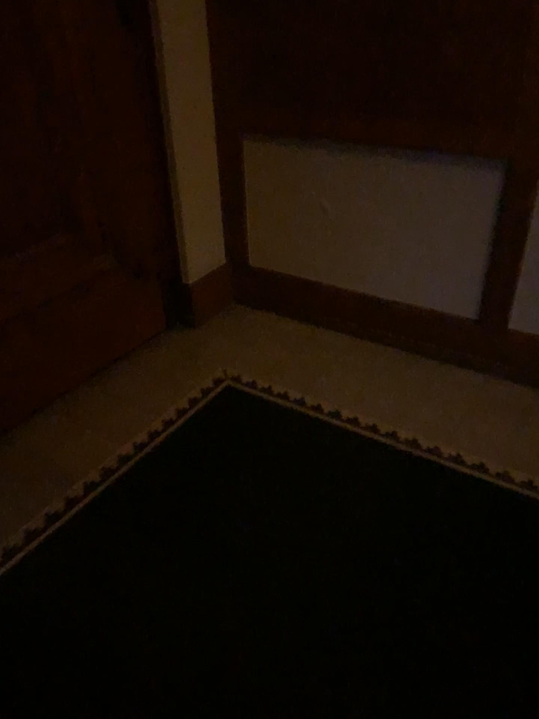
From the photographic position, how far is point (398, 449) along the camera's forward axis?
2.14 m

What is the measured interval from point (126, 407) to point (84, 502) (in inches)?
20.2

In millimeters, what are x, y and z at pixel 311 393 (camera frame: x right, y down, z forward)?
(179, 171, 2455)

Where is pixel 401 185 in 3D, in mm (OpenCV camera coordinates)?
(533, -665, 2381)

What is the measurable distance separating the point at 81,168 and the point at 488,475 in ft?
5.96

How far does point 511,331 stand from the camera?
2.39 metres

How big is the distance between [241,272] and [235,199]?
0.37 m

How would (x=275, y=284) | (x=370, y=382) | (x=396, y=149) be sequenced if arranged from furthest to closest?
(x=275, y=284)
(x=370, y=382)
(x=396, y=149)

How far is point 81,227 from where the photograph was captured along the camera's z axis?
7.50 feet

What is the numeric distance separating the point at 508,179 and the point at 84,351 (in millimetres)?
1759

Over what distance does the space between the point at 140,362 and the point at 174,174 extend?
0.84 metres

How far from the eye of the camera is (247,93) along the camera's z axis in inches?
100

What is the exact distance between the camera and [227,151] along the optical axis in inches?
108

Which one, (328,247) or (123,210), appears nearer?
(123,210)

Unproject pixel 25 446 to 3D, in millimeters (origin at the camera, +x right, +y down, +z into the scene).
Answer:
(-903, 352, 2211)

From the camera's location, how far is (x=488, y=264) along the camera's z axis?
2.32m

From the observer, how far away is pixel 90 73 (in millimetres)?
2115

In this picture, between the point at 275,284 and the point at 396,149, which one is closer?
the point at 396,149

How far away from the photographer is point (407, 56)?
83.2 inches

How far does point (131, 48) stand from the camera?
227 cm

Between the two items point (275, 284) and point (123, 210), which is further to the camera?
point (275, 284)

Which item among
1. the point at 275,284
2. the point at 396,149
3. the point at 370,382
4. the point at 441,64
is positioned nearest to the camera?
the point at 441,64

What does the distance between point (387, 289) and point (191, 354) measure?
94cm
